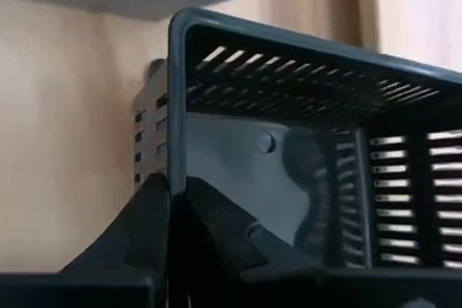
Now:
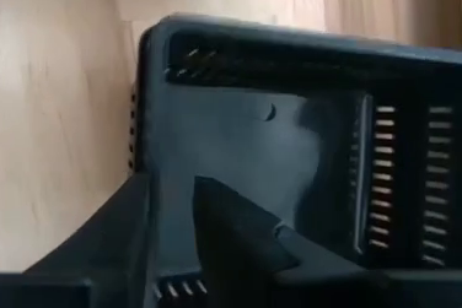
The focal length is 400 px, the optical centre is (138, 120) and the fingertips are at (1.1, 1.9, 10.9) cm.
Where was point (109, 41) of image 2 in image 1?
[100, 63]
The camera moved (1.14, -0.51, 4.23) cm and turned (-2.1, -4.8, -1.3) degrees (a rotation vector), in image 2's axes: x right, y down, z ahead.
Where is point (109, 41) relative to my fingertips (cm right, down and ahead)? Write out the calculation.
Same point in image 1: (100, 63)
Lens distortion: small
With the camera's turn undone = (100, 63) rotated by (2.1, 4.8, 1.3) degrees = (135, 48)
Shift in x = 135 − 109 = 26 px
Pixels from centre = 135 − 138 = -3 px
Depth = (focal length × move right − pixels from centre × move ahead) ÷ shift = (400 × 1.14 − (-3) × 4.23) ÷ 26 = (456 − (-12.69)) ÷ 26 = 468.69 ÷ 26 = 18.0 cm
Right of the camera = (x − centre x) × depth ÷ focal length = (109 − 138) × 18.0 ÷ 400 = -1.3 cm
Down from the camera = (y − centre y) × depth ÷ focal length = (41 − 120) × 18.0 ÷ 400 = -3.6 cm
Offset = (right, down, depth) − fingertips = (-1.3, -3.6, 18.0) − (1.1, 1.9, 10.9) = (-2.4, -5.5, 7.1) cm
Between the fingers? no
